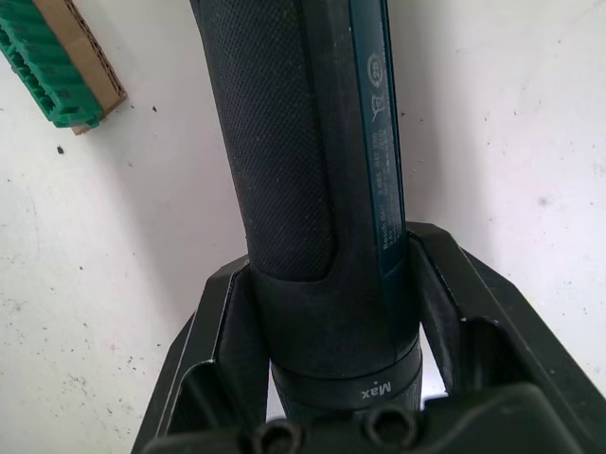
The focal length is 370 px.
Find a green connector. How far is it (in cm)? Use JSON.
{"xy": [34, 52], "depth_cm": 10.1}
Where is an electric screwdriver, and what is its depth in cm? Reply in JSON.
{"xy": [299, 68], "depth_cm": 6.1}
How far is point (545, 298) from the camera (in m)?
0.10
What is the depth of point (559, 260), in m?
0.10
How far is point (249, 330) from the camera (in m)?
0.08
